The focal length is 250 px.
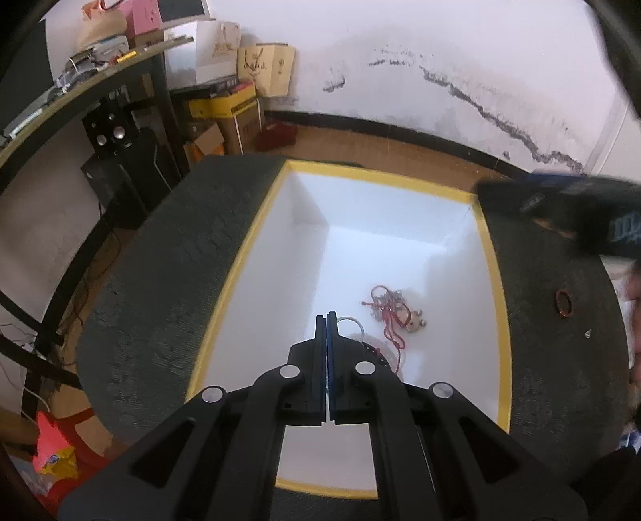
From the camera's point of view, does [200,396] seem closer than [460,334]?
Yes

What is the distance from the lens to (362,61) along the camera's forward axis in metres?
1.052

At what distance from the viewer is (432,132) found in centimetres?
129.9

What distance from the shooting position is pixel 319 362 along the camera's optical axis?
8.7 centimetres

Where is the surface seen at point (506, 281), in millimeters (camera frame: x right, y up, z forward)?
(299, -35, 313)

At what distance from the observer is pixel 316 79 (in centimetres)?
119.7

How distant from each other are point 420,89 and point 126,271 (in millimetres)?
1571

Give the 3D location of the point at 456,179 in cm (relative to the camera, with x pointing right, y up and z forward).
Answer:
(78.9, 46.9, 122.1)

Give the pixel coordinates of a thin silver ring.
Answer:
[353, 323]

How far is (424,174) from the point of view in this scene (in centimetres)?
121.4

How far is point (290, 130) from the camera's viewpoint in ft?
4.234

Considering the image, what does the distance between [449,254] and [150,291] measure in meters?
0.433

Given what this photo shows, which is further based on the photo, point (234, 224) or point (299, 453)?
point (234, 224)

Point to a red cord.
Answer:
[388, 311]

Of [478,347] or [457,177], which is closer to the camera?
[478,347]

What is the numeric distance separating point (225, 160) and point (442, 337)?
1.682 feet

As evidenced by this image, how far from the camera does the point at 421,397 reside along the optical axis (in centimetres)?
7.0

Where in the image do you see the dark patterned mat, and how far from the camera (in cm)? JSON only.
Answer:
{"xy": [168, 273], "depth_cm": 30.6}

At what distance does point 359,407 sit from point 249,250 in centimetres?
17.2

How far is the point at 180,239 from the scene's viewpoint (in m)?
0.342

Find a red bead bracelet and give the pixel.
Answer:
(564,303)
